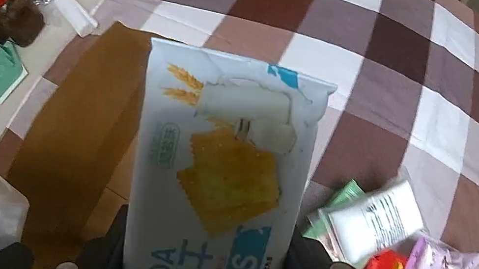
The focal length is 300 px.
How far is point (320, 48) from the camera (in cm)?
40.0
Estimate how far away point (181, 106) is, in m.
0.090
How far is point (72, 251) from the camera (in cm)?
32.8
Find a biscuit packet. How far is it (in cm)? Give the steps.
Position in the image: (228, 127)
Opposite edges: (129, 199), (292, 233)
Apparent size = √((292 - 129)² + (233 - 199)²) = 167 px
Physical size ≈ 5.2 cm
Distance = focal length × physical size / apparent size = 300 × 5.2 / 167 = 9.3 cm
